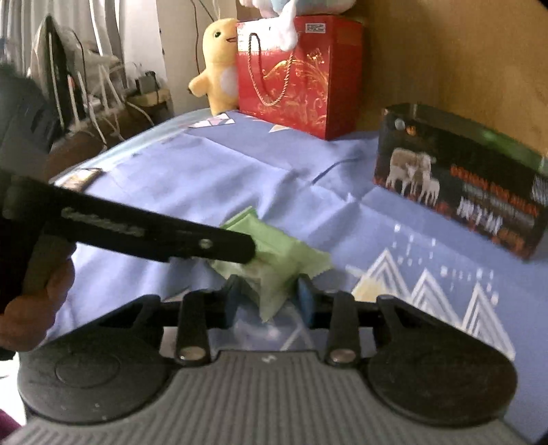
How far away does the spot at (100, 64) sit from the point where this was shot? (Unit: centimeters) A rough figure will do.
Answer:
Depth: 53cm.
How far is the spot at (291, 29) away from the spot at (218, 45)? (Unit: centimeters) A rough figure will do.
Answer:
About 21cm.
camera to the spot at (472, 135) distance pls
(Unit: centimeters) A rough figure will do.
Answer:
22cm from the camera.
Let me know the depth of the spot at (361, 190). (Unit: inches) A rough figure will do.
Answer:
10in from the camera.
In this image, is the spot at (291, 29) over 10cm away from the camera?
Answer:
yes
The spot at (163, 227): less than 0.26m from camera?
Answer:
yes
